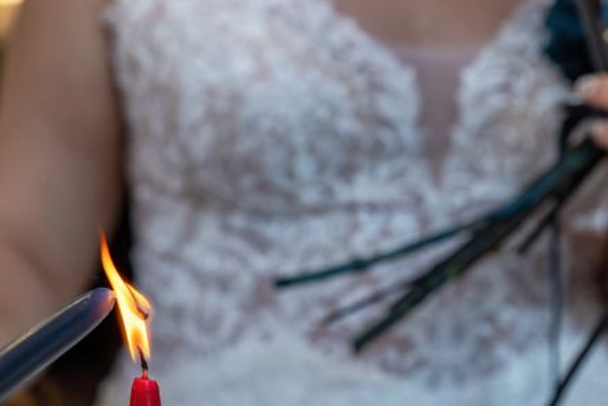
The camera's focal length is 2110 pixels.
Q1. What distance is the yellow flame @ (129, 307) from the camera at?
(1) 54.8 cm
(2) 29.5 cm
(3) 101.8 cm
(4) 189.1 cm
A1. (3) 101.8 cm

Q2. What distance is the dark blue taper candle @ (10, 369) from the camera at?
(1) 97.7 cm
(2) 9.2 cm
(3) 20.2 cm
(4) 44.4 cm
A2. (1) 97.7 cm

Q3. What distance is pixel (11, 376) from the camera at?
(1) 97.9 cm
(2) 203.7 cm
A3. (1) 97.9 cm

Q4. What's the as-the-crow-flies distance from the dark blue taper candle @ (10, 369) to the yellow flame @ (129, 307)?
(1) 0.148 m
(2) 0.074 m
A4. (2) 0.074 m

